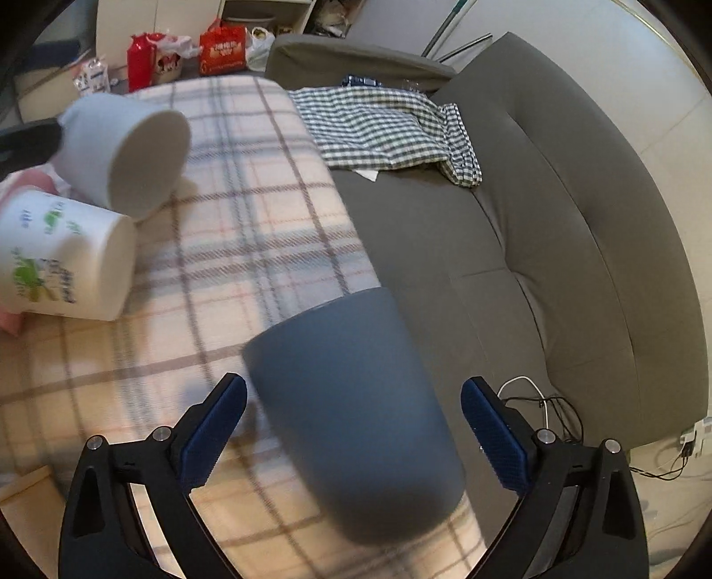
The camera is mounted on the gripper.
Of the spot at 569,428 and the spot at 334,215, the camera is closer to the spot at 334,215.
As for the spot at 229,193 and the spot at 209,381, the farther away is the spot at 229,193.
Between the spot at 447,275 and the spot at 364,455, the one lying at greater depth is the spot at 447,275.
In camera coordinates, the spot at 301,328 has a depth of 9.1 centimeters.
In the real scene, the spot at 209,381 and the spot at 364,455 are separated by 8.6 centimeters, point to point.
